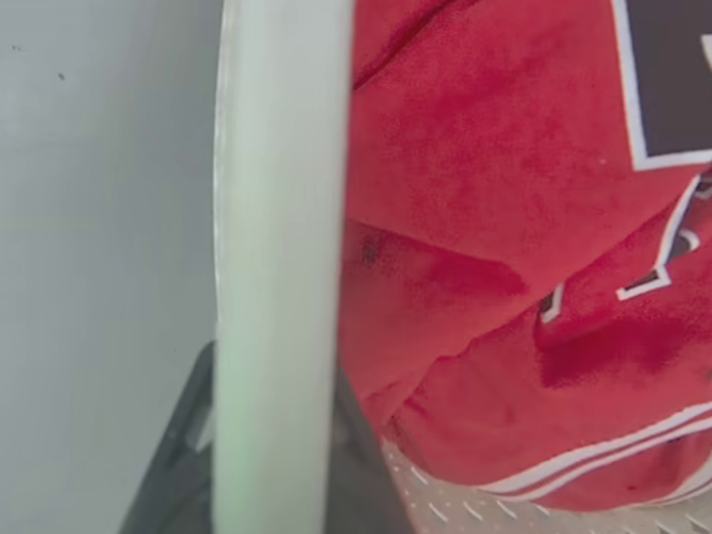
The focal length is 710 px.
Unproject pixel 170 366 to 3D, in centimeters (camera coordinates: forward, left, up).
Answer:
(31.0, 8.3, -4.4)

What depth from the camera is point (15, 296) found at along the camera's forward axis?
0.287 metres

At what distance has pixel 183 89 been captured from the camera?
28.9cm

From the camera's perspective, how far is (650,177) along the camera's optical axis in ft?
0.558

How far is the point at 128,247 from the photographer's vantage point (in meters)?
0.295

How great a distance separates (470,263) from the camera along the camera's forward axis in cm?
17.5

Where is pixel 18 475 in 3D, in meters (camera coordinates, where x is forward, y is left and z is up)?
(0.303, 0.153, -0.094)

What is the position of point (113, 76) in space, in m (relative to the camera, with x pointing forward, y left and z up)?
(0.281, 0.097, 0.076)

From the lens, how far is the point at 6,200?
279 millimetres

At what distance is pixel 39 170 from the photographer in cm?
28.1

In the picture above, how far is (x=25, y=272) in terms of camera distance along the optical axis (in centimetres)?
28.6

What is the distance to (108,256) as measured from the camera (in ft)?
0.965
